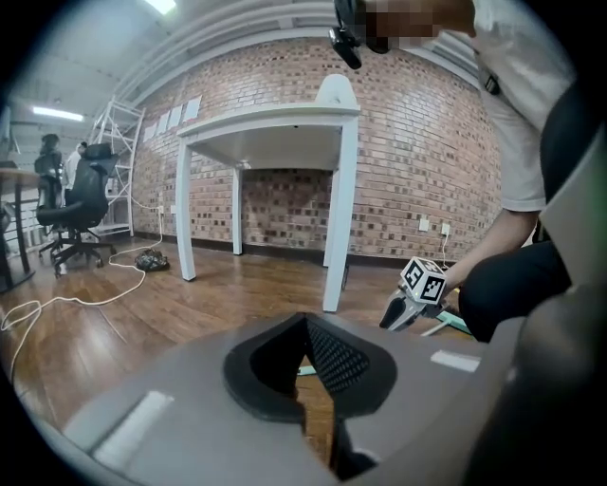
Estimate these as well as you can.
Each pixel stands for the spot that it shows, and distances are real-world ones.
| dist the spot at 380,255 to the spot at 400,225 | 28.6 centimetres |
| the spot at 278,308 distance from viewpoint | 53.5 centimetres |
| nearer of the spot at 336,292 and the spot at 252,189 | the spot at 336,292 |
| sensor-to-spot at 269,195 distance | 105.0 centimetres |
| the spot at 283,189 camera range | 103.2 centimetres |
